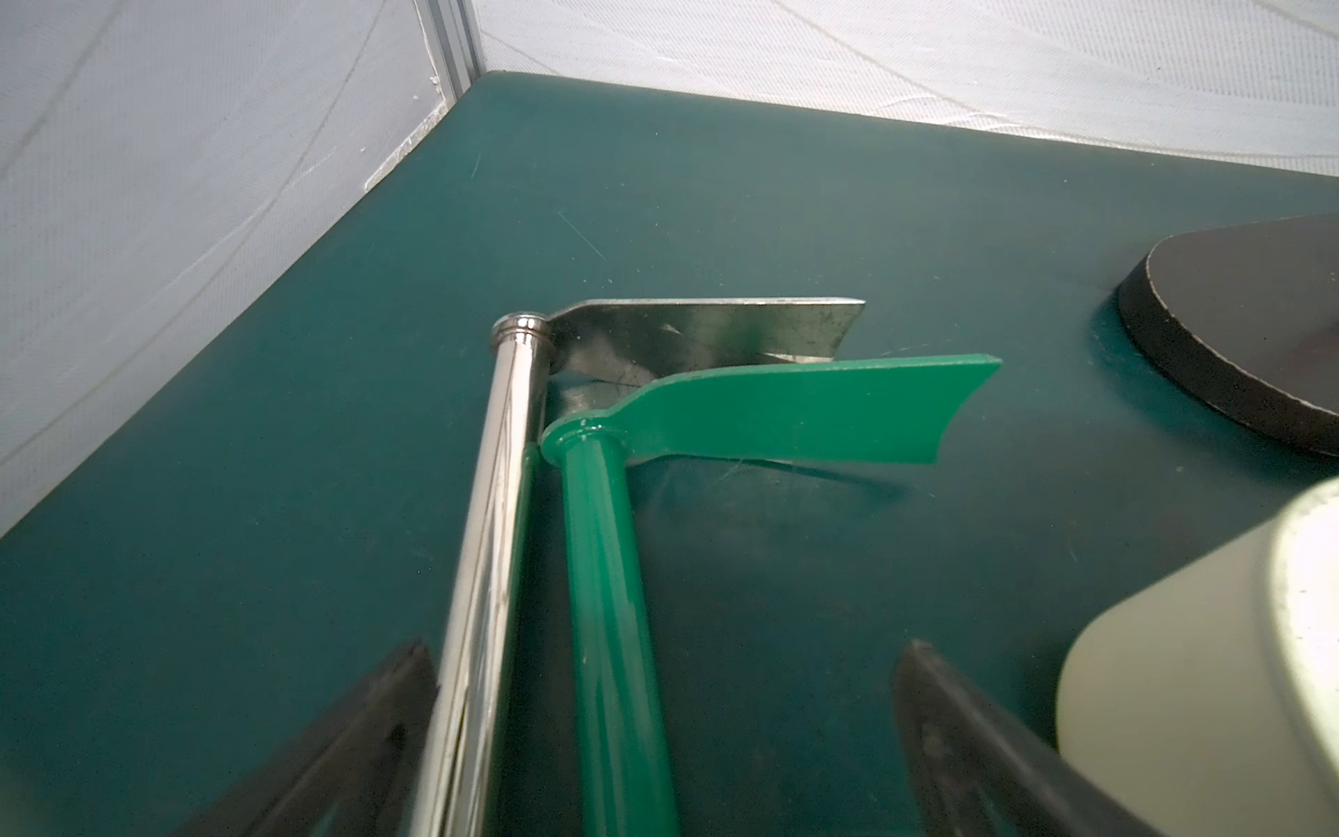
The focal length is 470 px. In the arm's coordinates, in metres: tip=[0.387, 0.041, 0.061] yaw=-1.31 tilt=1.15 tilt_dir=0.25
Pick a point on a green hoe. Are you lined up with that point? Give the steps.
Green hoe: at (609, 580)
Spot straight below the gripper: (661, 700)
Gap right in the picture ≈ -0.015 m
Gap up in the picture ≈ 0.028 m
Picture right, in the arm's axes = (cos(yaw), sin(yaw)) = (cos(-1.31), sin(-1.31)) = (0.258, -0.966)
Picture up, in the arm's axes = (-sin(yaw), cos(yaw)) = (0.966, 0.258)
Move = gap right × picture right + gap up × picture up = -0.015 × (0.258, -0.966) + 0.028 × (0.966, 0.258) = (0.023, 0.022) m
Goal = tip + move = (0.387, 0.041) + (0.023, 0.022) = (0.410, 0.063) m
Distance to move = √(0.023² + 0.022²) = 0.032 m
Lined up (within 0.02 m)? 0.032 ≥ 0.02, so no
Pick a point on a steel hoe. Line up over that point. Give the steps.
Steel hoe: at (493, 508)
Spot straight below the gripper: (661, 700)
Gap right in the picture ≈ -0.052 m
Gap up in the picture ≈ 0.048 m
Picture right, in the arm's axes = (cos(yaw), sin(yaw)) = (cos(-1.31), sin(-1.31)) = (0.258, -0.966)
Picture up, in the arm's axes = (-sin(yaw), cos(yaw)) = (0.966, 0.258)
Move = gap right × picture right + gap up × picture up = -0.052 × (0.258, -0.966) + 0.048 × (0.966, 0.258) = (0.033, 0.063) m
Goal = tip + move = (0.387, 0.041) + (0.033, 0.063) = (0.420, 0.104) m
Distance to move = √(0.033² + 0.063²) = 0.071 m
Lined up before moving (within 0.02 m)? 0.071 ≥ 0.02, so no
